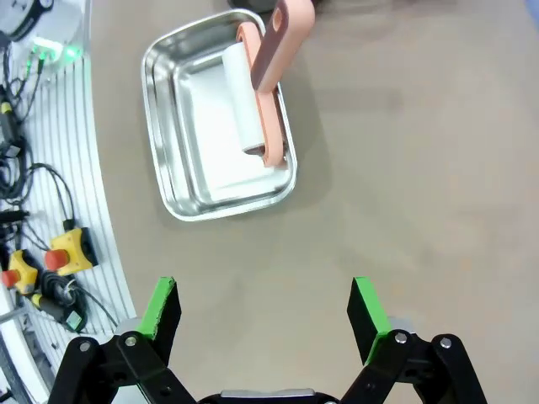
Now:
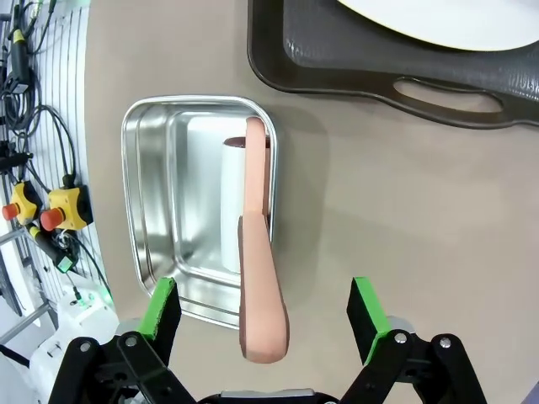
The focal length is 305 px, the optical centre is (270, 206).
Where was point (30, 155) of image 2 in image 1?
[26, 212]
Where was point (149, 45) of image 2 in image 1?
[148, 36]
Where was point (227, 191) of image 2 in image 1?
[236, 78]
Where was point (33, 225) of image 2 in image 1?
[35, 293]
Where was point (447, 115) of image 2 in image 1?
out of view
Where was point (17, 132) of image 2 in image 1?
[10, 201]
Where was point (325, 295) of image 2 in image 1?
[344, 171]
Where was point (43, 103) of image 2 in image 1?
[36, 162]
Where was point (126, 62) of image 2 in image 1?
[130, 54]
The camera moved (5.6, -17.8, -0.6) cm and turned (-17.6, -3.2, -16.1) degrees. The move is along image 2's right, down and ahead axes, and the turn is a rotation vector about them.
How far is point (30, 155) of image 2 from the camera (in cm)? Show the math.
In image 1: (26, 212)
Lens distortion: too large to triangulate
Depth by eye ≈ 51.2 cm
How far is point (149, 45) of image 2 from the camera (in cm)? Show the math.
In image 1: (148, 36)
Lens distortion: too large to triangulate
Depth by eye ≈ 24.6 cm
